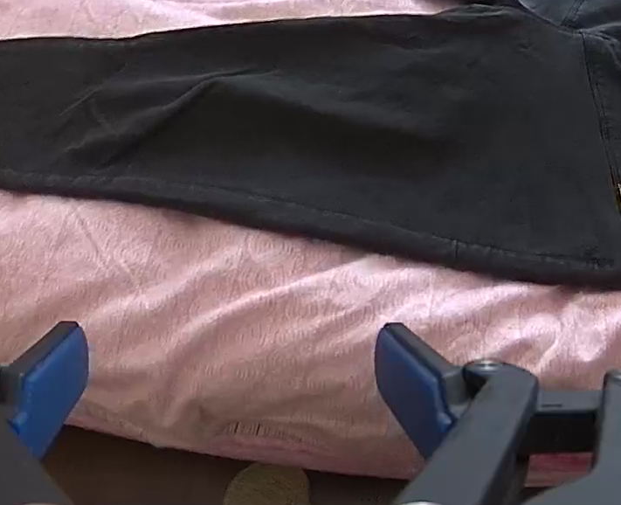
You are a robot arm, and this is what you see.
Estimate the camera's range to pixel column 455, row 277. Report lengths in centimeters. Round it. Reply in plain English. Along the camera's viewing axis, pixel column 455, row 277 is 46 cm out.
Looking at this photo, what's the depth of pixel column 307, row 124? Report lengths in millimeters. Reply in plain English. In camera coordinates, pixel column 307, row 124 has a depth of 502 mm.
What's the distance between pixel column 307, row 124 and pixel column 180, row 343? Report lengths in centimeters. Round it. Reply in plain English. From pixel column 307, row 124 to pixel column 180, row 343 it is 19 cm.
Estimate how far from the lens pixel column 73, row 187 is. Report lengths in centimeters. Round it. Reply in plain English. Pixel column 73, row 187 appears at a camera distance of 48 cm.
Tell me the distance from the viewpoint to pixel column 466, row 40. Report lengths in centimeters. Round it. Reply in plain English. From the lens, pixel column 466, row 40 is about 52 cm away.
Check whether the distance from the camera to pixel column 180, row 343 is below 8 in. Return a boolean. False
